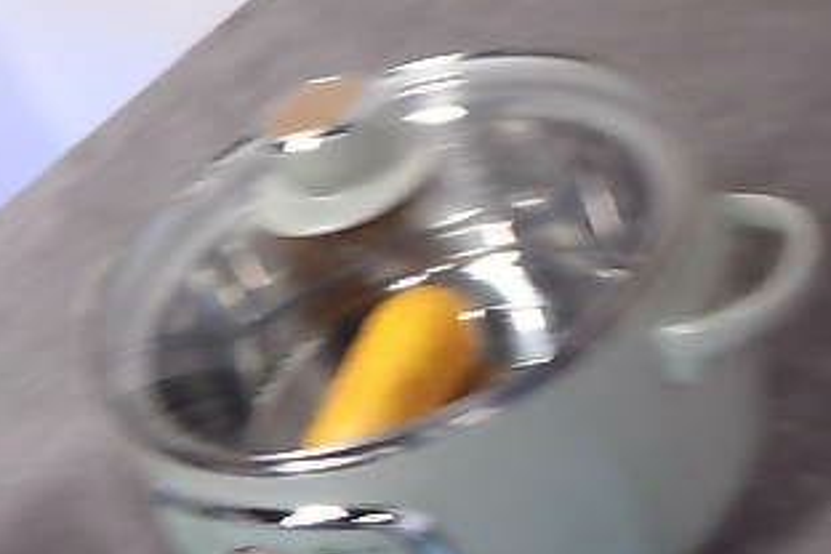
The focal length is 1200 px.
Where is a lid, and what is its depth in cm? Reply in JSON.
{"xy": [512, 182], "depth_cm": 51.0}
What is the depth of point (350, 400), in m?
0.471
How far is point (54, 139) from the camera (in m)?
1.566
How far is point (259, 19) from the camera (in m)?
1.038
